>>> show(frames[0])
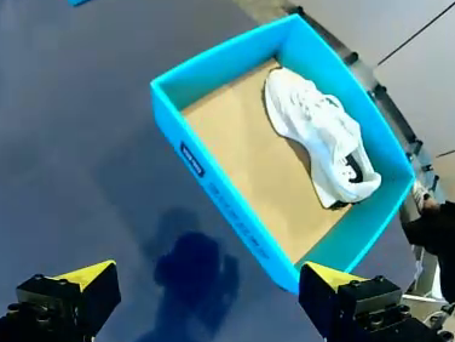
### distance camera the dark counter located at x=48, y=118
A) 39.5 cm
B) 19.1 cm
A) 39.5 cm

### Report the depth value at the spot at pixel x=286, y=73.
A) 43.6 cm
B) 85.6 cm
A) 43.6 cm

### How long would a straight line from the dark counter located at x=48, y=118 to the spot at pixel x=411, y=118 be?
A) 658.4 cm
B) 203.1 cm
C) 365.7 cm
B) 203.1 cm

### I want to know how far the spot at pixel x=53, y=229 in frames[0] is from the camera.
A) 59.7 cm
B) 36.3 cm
B) 36.3 cm

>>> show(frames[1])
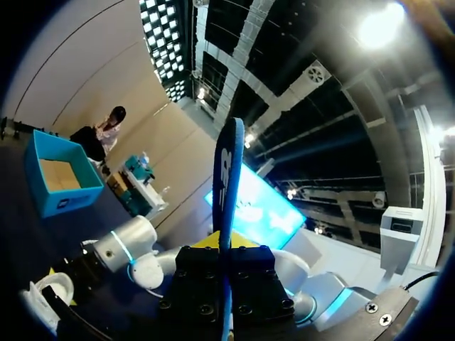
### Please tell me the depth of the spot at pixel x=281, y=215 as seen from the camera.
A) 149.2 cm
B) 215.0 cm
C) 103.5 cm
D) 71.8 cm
A) 149.2 cm

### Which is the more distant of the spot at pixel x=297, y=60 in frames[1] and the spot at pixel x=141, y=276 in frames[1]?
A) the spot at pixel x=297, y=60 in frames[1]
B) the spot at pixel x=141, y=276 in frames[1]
A) the spot at pixel x=297, y=60 in frames[1]

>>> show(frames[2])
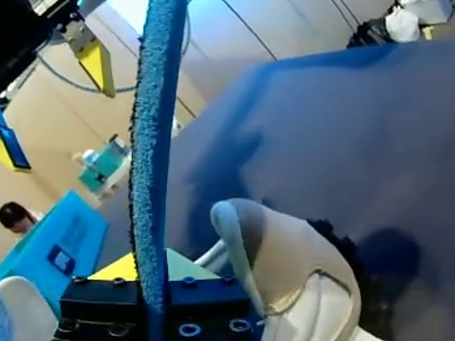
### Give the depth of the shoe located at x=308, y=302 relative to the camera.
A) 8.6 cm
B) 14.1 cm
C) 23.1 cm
A) 8.6 cm

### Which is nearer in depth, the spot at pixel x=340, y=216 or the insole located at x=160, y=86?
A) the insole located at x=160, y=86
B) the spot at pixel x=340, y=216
A) the insole located at x=160, y=86

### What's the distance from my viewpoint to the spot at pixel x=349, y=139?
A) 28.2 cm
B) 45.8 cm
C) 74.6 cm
A) 28.2 cm

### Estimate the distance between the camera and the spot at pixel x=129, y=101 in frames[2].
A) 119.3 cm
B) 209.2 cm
B) 209.2 cm

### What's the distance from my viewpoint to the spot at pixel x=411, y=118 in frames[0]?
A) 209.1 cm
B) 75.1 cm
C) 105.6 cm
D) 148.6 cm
D) 148.6 cm

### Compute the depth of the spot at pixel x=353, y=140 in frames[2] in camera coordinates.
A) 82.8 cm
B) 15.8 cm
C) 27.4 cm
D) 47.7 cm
C) 27.4 cm

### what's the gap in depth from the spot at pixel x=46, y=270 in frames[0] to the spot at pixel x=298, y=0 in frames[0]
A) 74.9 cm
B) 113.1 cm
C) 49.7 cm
B) 113.1 cm

